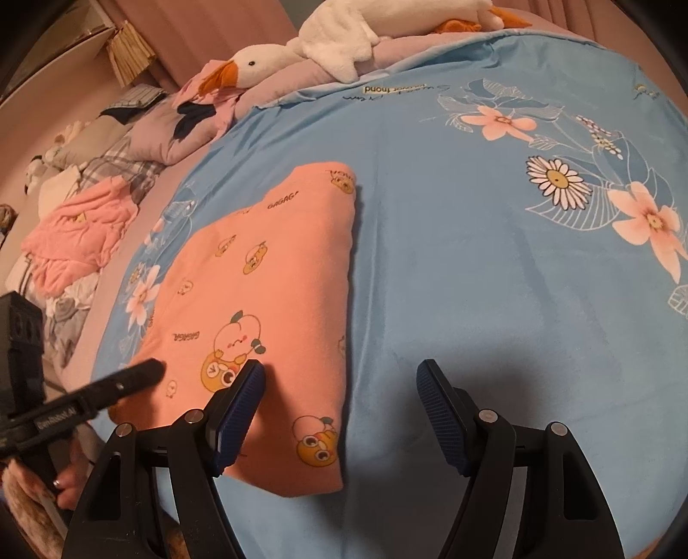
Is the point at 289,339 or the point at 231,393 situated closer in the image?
the point at 231,393

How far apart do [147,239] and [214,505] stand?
0.518 metres

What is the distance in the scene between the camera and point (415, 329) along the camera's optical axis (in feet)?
0.473

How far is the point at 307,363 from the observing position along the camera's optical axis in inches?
4.93

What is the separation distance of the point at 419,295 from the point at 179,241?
34.7 cm

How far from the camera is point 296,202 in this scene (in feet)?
0.603

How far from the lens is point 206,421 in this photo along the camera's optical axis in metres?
0.069

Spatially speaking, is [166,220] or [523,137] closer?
[523,137]

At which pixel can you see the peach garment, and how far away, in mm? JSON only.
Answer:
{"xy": [267, 293], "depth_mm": 147}

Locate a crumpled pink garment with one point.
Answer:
(72, 232)

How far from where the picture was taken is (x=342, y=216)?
17.9cm

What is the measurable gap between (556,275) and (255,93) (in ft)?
2.409

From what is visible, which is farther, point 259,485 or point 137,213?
point 137,213

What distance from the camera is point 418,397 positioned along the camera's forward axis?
125 mm

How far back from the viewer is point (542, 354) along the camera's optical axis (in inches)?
4.28

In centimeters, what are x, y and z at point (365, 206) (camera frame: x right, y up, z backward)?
(1.9, 7.4, -21.1)

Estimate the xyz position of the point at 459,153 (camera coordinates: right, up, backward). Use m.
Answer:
(0.112, 0.137, -0.211)

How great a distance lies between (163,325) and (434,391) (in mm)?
203

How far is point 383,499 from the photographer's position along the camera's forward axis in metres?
0.102

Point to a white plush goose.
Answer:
(310, 47)
